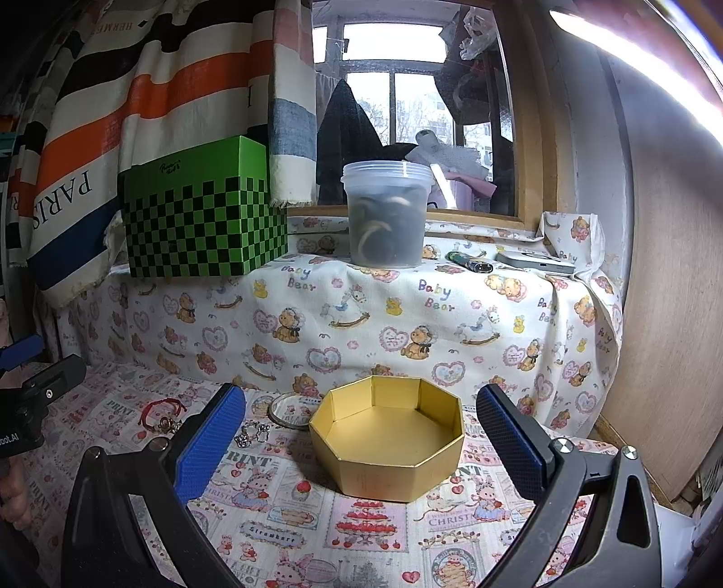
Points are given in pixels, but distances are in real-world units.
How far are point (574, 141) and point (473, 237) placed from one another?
250 mm

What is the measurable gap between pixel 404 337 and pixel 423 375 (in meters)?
0.049

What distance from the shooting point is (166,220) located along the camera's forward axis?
0.223 m

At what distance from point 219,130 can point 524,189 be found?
1.521 ft

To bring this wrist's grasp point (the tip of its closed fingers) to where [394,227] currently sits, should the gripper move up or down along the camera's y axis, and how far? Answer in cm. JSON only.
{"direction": "up", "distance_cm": 11.0}

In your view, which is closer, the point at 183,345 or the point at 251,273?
the point at 251,273

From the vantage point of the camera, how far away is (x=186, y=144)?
296 millimetres

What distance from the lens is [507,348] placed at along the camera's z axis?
0.836 ft

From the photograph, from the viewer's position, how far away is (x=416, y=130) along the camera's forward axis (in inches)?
17.29

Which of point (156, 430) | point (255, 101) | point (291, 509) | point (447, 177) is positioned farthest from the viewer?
point (447, 177)

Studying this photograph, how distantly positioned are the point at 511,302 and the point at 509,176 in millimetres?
283

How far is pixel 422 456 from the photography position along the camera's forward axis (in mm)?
203

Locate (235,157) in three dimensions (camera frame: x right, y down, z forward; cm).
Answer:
(-11.1, -13.0, 20.2)

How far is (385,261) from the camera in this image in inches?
10.49

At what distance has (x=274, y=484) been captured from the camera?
17.3 cm

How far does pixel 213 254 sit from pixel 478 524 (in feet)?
1.028

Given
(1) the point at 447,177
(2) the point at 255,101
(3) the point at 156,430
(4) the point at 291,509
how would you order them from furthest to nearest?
(1) the point at 447,177 > (2) the point at 255,101 > (3) the point at 156,430 > (4) the point at 291,509

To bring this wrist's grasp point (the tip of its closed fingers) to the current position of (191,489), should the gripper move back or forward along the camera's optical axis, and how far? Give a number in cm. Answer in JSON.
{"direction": "back", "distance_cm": 7.7}

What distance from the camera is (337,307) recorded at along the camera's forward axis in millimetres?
264

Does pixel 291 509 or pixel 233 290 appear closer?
pixel 291 509

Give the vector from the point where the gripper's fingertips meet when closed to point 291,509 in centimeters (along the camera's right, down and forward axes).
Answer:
(-5.1, 10.8, 2.4)

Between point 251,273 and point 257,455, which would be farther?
point 251,273

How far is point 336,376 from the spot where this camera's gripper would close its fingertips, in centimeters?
16.4

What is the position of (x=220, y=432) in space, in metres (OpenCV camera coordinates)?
(-0.047, 0.043, 0.077)

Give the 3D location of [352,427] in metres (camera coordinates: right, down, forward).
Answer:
(-0.009, 0.116, 0.246)

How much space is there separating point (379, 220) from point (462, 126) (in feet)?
1.131

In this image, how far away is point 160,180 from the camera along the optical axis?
209 mm
